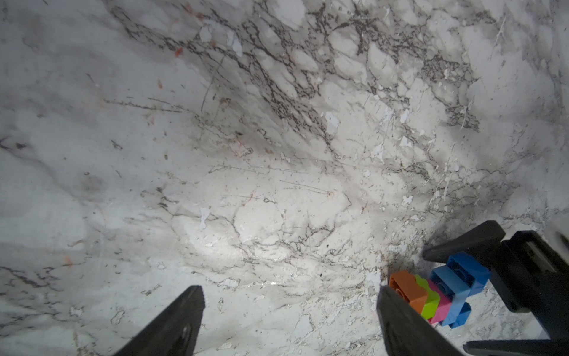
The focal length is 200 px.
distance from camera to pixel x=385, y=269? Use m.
Somewhere near 0.229 m.
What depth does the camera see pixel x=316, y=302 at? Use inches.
I'd estimate 8.0 in.
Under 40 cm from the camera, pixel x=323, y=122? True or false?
True
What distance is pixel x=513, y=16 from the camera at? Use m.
It's roughly 0.218 m from the lens.
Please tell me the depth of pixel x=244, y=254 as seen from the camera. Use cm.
Pixel x=244, y=254 sits about 16.3 cm away.
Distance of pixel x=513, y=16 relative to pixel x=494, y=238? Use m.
Close to 0.226 m.
